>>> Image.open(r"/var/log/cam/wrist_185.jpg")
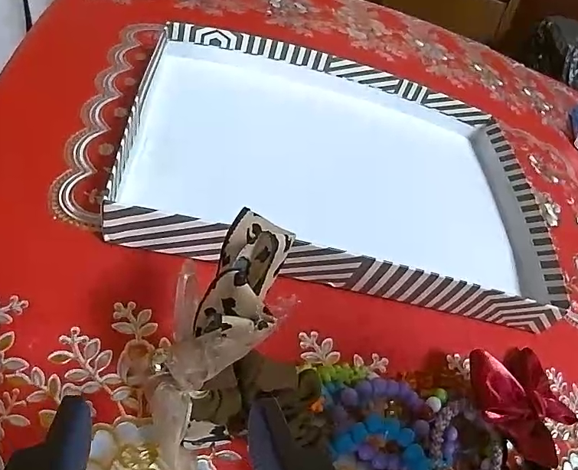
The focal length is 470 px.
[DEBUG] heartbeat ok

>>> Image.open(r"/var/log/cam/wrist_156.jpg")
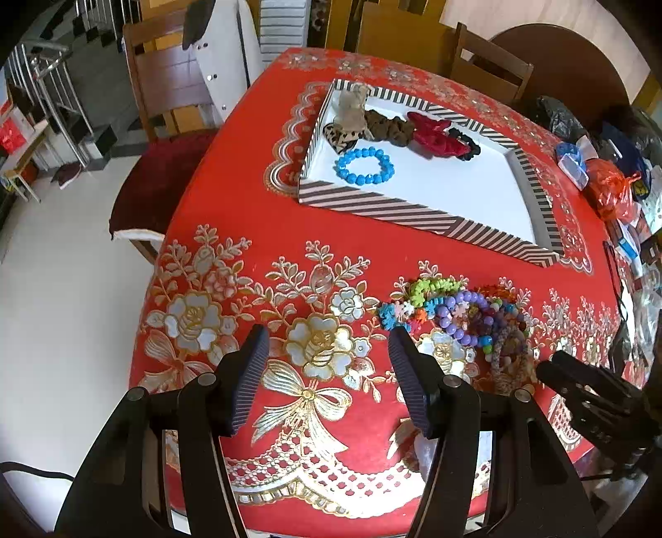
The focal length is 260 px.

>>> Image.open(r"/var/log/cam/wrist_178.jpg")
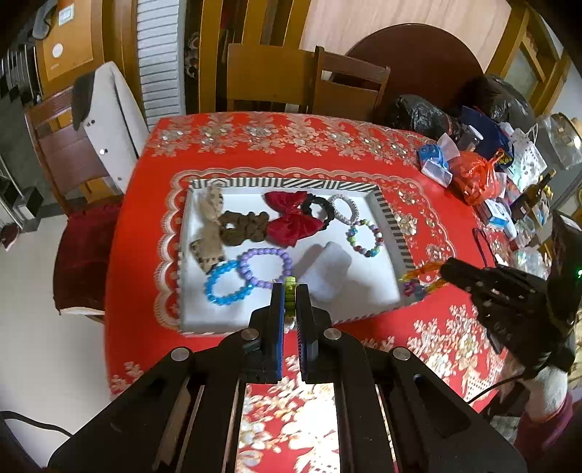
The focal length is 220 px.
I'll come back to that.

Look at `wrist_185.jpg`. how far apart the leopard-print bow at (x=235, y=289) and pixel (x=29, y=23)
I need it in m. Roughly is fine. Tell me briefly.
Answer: ~0.83 m
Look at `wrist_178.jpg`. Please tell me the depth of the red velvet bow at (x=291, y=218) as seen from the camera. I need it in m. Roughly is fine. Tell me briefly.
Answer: 0.33 m, roughly.
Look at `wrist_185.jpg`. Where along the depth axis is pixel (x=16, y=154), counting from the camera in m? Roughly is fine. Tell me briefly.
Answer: 0.28 m, roughly.
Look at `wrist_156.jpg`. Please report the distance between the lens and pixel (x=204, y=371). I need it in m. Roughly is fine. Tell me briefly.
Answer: Around 0.16 m.
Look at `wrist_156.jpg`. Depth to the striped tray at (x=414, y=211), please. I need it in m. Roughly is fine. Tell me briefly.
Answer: Approximately 0.21 m.
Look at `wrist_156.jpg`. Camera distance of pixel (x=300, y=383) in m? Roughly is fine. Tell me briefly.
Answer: That's 0.17 m.
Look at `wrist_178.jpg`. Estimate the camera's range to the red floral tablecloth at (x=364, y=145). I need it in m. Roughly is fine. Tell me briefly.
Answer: The depth is 0.54 m.
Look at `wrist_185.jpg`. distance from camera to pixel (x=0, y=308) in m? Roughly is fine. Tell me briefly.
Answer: 0.21 m from the camera.
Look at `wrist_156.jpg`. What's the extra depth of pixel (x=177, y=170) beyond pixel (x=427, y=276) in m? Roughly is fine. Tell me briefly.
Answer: Estimated 0.42 m.
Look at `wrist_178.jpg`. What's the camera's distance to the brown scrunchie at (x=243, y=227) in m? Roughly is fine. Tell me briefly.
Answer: Estimated at 0.31 m.
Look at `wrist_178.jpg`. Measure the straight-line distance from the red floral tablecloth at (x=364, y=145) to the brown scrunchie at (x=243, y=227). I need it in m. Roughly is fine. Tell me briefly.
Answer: I get 0.42 m.
